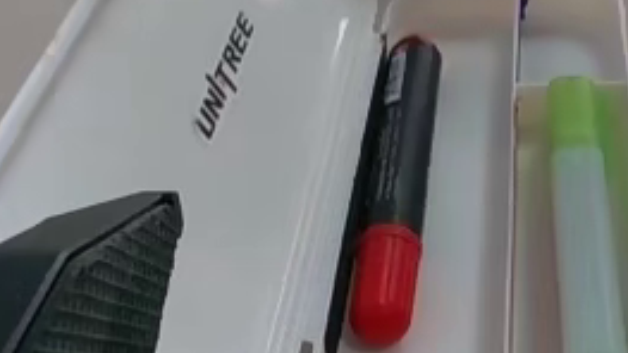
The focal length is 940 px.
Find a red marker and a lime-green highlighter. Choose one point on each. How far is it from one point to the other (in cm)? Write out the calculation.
Red marker: pixel (380, 311), depth ~ 23.9 cm
Lime-green highlighter: pixel (593, 335), depth ~ 23.9 cm
Difference in the image plane ~ 5.5 cm
Depth difference = 23.9 - 23.9 = 0.0 cm
Straight-line distance = sqrt(difference in the image plane**2 + depth difference**2) = sqrt(5.5**2 + 0.0**2) = 5.5 cm
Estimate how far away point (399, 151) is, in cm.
27.9
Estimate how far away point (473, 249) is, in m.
0.27
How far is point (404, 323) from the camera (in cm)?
24.1
